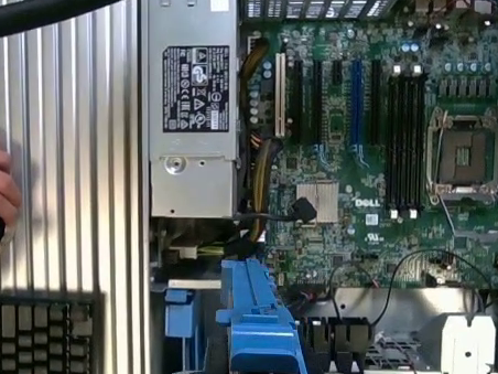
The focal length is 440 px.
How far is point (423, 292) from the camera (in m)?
0.488
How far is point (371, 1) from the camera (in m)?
0.414
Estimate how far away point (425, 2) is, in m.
0.438
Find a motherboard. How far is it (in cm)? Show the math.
Location: (409, 118)
Endpoints: (398, 13), (405, 254)
Span in the image = √((405 - 398)² + (254 - 13)²) = 241 px
True span ≈ 25.8 cm
Depth = focal length · true span / span in the image = 440 · 25.8 / 241 = 47.1 cm
